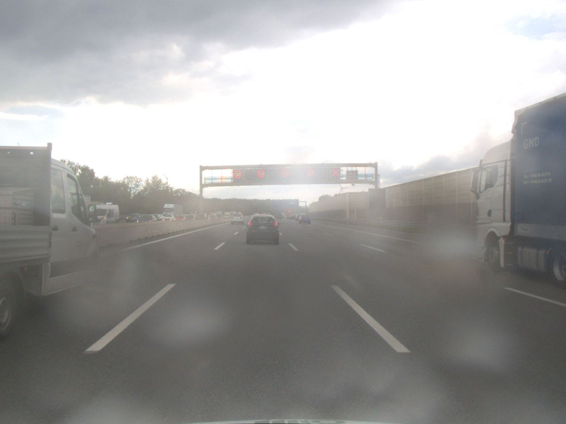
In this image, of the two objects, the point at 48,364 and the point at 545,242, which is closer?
the point at 48,364

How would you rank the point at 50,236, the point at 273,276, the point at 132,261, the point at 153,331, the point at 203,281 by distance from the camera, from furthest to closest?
the point at 132,261 → the point at 273,276 → the point at 203,281 → the point at 50,236 → the point at 153,331

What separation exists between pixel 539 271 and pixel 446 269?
2.92 metres

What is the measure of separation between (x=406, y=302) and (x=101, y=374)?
236 inches

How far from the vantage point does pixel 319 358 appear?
20.2ft

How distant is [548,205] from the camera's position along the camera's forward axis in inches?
518

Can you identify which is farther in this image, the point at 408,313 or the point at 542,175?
the point at 542,175

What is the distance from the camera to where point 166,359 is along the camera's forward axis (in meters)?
6.00

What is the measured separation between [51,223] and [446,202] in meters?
56.7

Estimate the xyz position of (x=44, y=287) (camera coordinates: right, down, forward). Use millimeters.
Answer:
(-3309, 1002, 7844)

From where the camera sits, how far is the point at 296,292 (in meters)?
11.3

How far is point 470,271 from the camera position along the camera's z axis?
15.9 metres

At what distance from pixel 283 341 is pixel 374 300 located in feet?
12.2

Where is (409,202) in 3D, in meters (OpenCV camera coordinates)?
(16.78, -1.15, 76.52)

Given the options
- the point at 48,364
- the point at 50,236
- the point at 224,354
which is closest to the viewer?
the point at 48,364

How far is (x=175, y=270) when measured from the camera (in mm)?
15413

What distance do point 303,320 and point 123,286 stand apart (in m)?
5.13

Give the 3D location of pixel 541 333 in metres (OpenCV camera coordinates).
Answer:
(3.43, 1.54, 7.66)

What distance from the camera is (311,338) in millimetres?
7161

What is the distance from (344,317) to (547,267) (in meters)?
7.00

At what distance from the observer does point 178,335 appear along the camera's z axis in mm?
7188

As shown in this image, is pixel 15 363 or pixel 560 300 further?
pixel 560 300

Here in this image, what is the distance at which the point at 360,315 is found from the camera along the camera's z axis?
8849 mm
